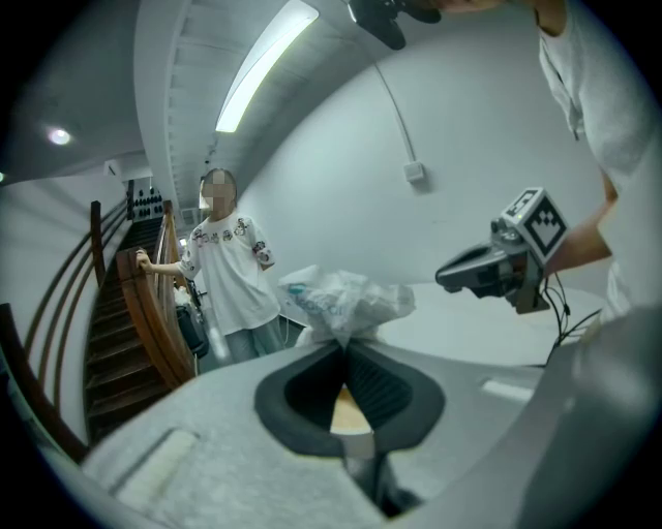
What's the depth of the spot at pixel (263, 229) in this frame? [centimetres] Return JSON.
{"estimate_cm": 191.0}
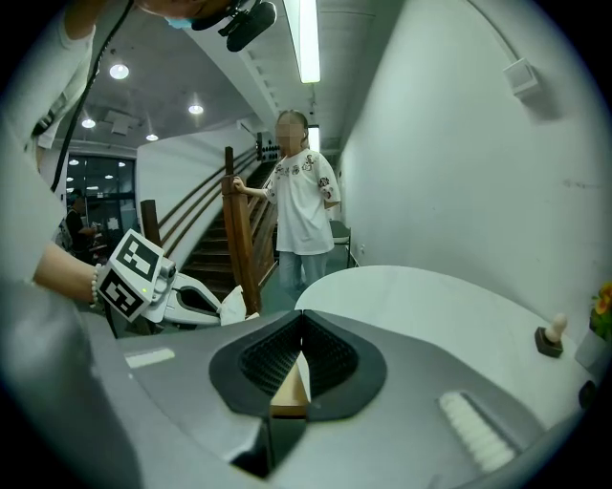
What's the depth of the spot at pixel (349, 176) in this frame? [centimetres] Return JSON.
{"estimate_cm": 225.7}
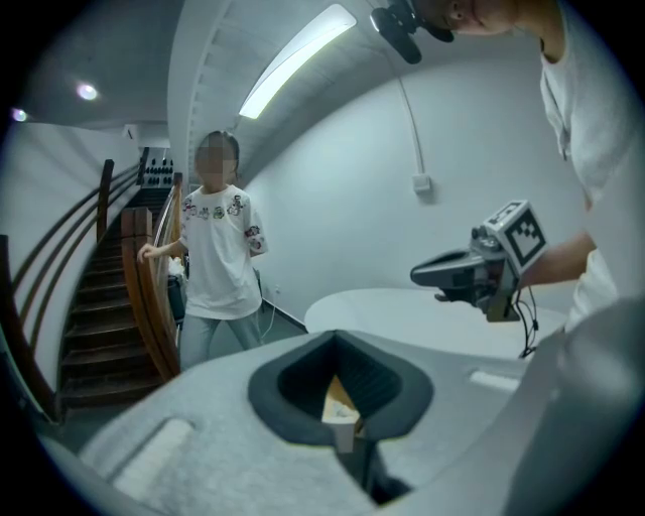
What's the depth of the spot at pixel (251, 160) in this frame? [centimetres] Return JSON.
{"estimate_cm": 219.4}
